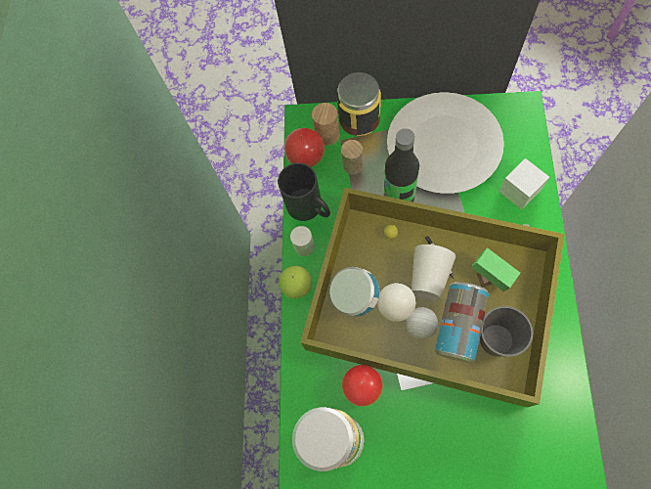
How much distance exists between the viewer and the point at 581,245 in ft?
5.162

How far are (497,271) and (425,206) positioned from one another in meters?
0.171

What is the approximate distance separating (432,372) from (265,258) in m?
1.068

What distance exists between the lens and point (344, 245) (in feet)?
3.477

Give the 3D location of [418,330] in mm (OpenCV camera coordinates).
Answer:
(162, 148, 940)

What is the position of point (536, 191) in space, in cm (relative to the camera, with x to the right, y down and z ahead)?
(39.2, -9.9, 101.5)

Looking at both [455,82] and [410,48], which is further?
[455,82]

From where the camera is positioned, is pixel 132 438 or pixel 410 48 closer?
pixel 132 438

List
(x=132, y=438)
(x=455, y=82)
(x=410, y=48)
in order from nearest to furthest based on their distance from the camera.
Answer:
(x=132, y=438)
(x=410, y=48)
(x=455, y=82)

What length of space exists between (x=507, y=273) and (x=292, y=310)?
395 millimetres

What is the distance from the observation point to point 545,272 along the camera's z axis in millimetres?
987

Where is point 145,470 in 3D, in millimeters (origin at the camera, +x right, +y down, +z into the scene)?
(-314, 394, 947)

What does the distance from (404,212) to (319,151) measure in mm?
208

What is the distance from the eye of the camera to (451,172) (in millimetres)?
1092

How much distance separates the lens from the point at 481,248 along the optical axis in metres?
1.035

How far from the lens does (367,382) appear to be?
90.5 centimetres

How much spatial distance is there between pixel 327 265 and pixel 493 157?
0.405m

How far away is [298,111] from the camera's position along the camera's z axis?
1181 mm

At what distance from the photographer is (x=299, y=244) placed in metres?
1.009

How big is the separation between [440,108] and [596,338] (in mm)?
814

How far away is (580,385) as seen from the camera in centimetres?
93.5

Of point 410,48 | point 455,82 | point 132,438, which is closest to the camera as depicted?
point 132,438
